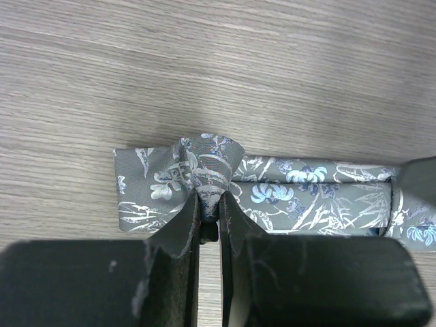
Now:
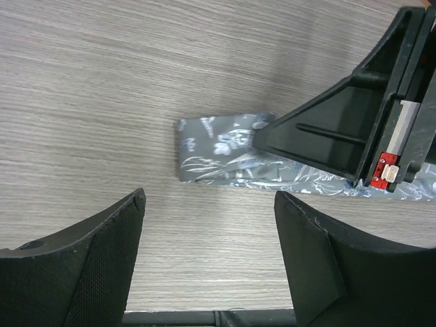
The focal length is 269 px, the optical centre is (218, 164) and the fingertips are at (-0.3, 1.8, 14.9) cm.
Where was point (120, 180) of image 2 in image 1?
[56, 222]
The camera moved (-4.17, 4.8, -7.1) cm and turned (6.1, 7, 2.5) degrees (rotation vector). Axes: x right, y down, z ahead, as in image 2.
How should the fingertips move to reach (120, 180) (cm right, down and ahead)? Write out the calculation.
In image 1: (56, 222)
Lens distortion: small
Without the rotation = (56, 222) rotated by (-6.1, -7, -2.5) degrees = (5, 268)
Parallax in x = 5 - 120 = -115 px
Pixels from centre = 5 - 218 = -213 px
Depth = (focal length * move right - pixels from centre * move ahead) / parallax = (269 * (-4.17) - (-213) * (-7.1)) / (-115) = (-1121.73 - 1512.3) / (-115) = -2634.03 / (-115) = 22.9 cm
Right of the camera = (x - centre x) * depth / focal length = (120 - 218) * 22.9 / 269 = -8.3 cm
Down from the camera = (y - centre y) * depth / focal length = (180 - 164) * 22.9 / 269 = 1.4 cm
From the fingertips = (right, down, depth) - fingertips = (-8.3, 1.4, 22.9) - (-0.3, 1.8, 14.9) = (-8.0, -0.4, 8.0) cm
Is that point where the fingertips would close? no
